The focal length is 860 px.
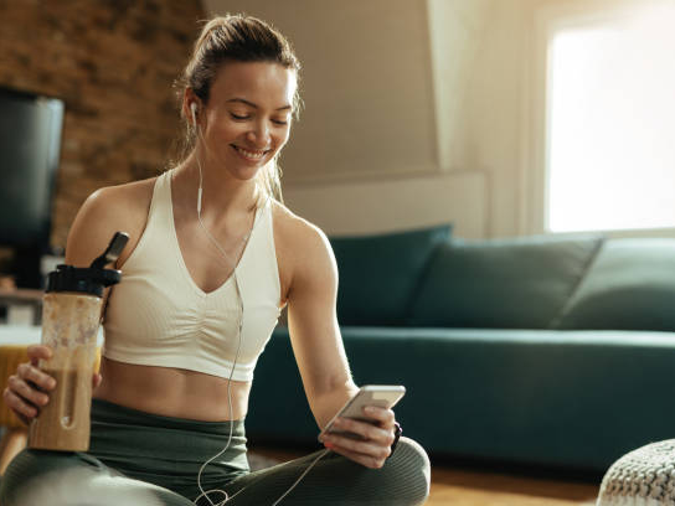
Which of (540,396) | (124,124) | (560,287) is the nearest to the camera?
(540,396)

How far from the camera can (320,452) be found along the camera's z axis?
1230 mm

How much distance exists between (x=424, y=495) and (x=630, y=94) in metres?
3.20

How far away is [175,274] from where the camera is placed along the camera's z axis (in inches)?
50.0

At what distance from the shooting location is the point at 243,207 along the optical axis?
142cm

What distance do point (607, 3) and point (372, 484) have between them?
344 centimetres

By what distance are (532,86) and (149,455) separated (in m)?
3.41

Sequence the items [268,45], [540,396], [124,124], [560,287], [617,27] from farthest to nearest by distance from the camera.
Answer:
[124,124] > [617,27] > [560,287] > [540,396] > [268,45]

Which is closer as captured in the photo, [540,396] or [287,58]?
[287,58]

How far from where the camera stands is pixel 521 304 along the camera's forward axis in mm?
3313

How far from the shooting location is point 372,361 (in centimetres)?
310

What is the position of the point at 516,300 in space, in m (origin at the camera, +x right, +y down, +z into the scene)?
(0.69, 0.18, 3.33)

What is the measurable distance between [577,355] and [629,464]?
1182 millimetres

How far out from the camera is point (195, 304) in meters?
1.27

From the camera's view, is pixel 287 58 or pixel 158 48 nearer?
pixel 287 58

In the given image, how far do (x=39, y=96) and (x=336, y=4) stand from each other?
169 cm

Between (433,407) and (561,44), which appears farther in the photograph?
(561,44)

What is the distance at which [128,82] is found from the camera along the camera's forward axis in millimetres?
5037

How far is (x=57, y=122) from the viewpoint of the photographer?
15.2 feet

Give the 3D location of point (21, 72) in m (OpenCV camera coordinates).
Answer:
(-1.68, -0.96, 4.56)

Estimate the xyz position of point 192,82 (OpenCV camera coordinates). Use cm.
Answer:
(-23, -27, 137)

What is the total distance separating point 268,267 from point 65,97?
3.76m

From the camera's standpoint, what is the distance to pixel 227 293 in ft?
4.26
